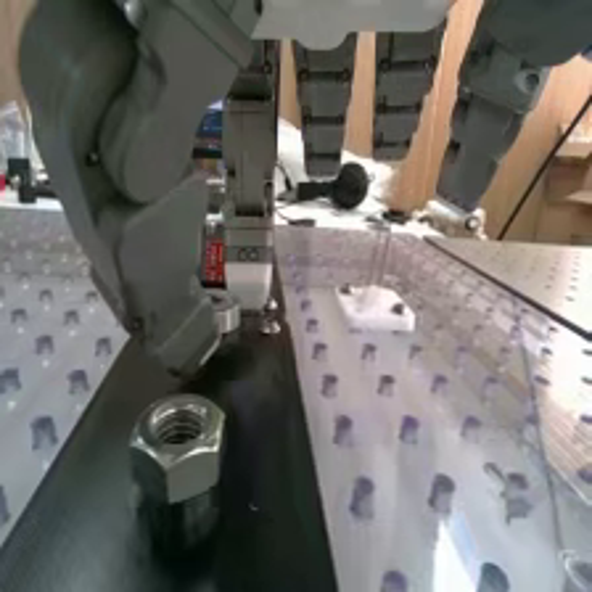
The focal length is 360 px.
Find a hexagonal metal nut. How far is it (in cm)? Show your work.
Position in the image: (175, 447)
Edges: (130, 449), (220, 449)
Size in the image = 220 − 130 = 90 px
True size ≈ 1.8 cm
Distance = focal length × true size ÷ size in the image = 360 × 1.8 ÷ 90 = 7.2 cm
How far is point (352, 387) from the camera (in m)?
0.146
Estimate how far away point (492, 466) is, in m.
0.114
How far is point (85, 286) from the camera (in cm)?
21.2
